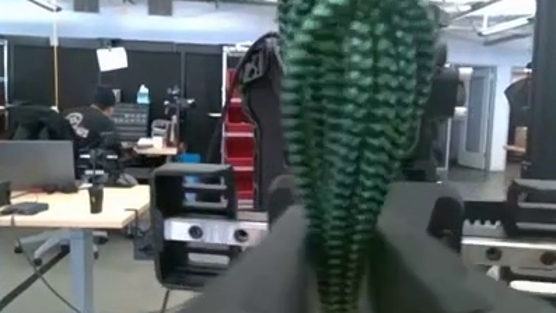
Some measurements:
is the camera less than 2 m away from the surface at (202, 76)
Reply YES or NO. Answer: NO
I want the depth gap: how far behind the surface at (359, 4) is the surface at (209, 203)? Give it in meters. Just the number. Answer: 0.12
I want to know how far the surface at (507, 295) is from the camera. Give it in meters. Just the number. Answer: 0.06
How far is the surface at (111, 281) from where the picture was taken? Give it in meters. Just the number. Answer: 3.06
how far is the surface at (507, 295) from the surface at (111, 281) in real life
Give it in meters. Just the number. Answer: 3.31
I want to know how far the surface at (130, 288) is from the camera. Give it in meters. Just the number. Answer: 2.95
